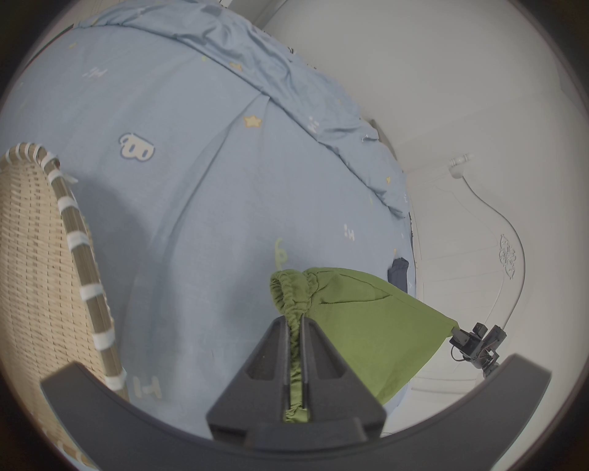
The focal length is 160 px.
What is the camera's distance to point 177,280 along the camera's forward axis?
5.28 inches

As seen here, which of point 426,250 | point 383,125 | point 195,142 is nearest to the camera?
point 195,142

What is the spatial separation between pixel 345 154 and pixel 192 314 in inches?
19.26

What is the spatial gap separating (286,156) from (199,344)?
1.014 ft

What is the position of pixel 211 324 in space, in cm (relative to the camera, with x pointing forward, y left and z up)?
(14.4, 8.9, -9.5)

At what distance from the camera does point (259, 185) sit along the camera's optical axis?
22.5 cm

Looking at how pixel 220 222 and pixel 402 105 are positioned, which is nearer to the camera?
pixel 220 222

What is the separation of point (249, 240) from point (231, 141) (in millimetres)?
152

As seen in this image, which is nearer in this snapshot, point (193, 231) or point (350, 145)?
point (193, 231)

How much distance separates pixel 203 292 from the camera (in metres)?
0.15

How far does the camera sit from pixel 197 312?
0.14m

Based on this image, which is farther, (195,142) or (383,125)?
(383,125)

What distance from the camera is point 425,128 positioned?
3.344 feet

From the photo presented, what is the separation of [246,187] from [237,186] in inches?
0.53

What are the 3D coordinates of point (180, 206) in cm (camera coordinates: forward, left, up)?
(15.0, 12.5, 3.3)

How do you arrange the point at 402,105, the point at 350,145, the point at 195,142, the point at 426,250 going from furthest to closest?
the point at 402,105
the point at 426,250
the point at 350,145
the point at 195,142

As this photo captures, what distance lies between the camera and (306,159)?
0.31m

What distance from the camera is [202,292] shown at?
0.15m

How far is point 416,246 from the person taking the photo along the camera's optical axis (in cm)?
84.5

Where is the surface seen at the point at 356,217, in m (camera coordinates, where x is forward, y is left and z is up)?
(0.399, -0.160, 0.047)

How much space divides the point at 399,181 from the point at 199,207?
2.539 ft

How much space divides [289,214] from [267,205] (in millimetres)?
40

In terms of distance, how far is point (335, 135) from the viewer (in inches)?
14.97
